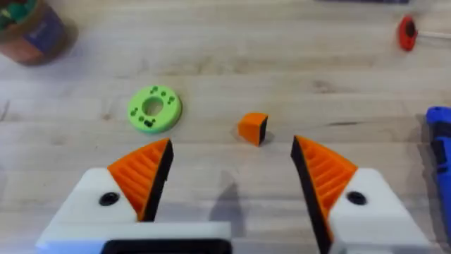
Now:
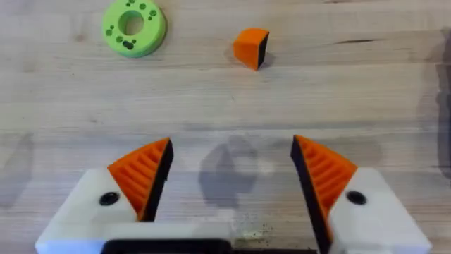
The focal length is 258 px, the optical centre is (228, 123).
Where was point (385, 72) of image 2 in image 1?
[373, 150]
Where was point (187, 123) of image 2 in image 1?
[194, 193]
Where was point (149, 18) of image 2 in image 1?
[168, 103]
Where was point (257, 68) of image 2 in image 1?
[259, 144]
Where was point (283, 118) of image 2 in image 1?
[284, 190]
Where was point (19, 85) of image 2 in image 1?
[46, 156]
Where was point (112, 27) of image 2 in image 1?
[136, 108]
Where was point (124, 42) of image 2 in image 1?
[145, 121]
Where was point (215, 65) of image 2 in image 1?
[222, 141]
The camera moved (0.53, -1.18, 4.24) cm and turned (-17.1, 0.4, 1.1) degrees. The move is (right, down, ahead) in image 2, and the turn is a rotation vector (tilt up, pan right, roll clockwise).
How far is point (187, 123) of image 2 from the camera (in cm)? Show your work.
Same point in image 1: (194, 193)
Lens distortion: small
With the camera's turn undone = (194, 193) rotated by (17.1, -0.4, -1.1) degrees = (194, 115)
Shift in y = 115 - 123 = -8 px, too small to triangulate
Depth by eye ~ 36.6 cm
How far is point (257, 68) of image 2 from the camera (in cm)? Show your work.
Same point in image 1: (259, 144)
Lens distortion: small
With the camera's turn undone = (259, 144) rotated by (17.1, -0.4, -1.1) degrees = (257, 65)
Shift in y = 65 - 68 = -3 px, too small to triangulate
Depth by eye ~ 35.8 cm
